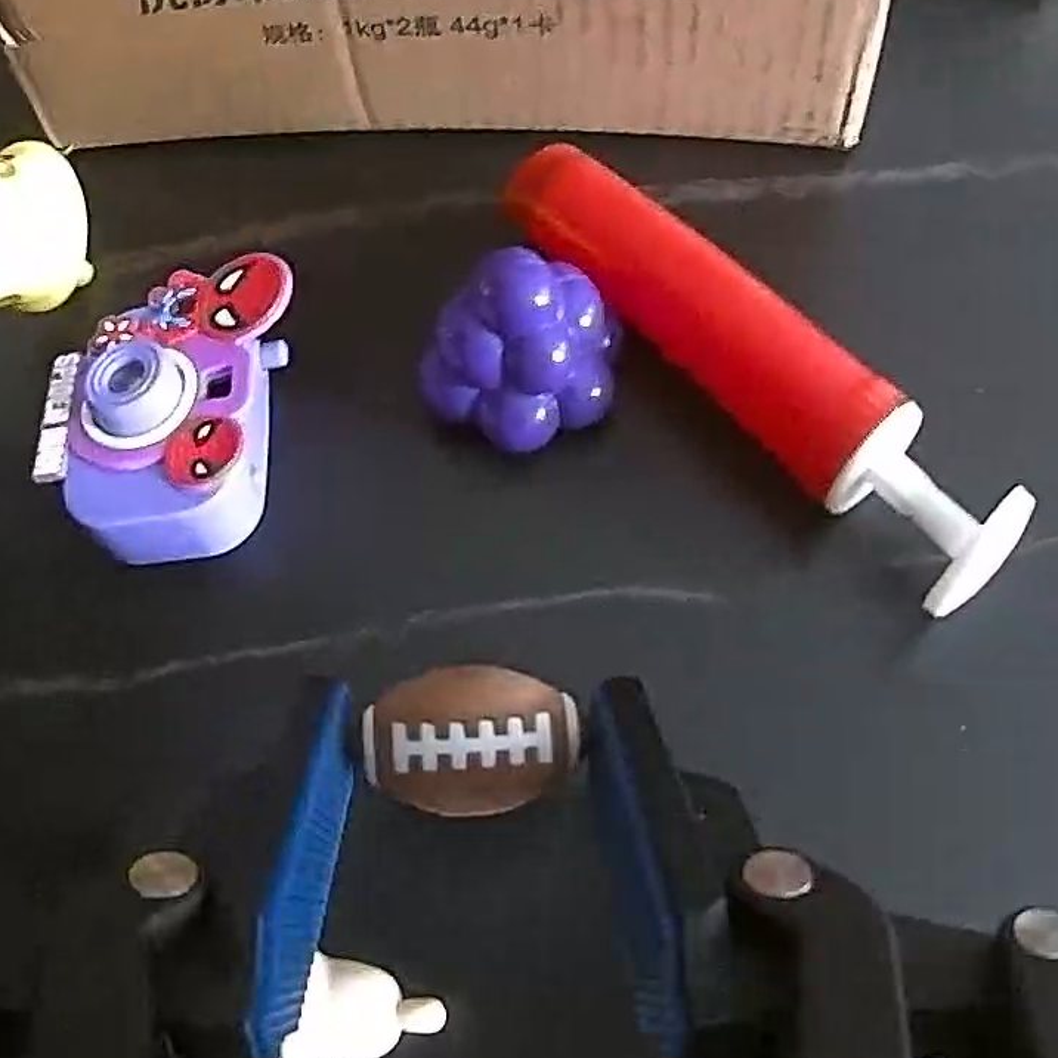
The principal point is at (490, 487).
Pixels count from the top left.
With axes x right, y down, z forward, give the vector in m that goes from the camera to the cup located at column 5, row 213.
(-0.104, -0.055, 0.179)
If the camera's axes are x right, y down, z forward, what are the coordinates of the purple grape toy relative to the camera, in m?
(0.009, -0.020, 0.162)
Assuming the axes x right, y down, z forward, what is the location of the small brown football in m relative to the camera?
(-0.001, 0.037, 0.117)
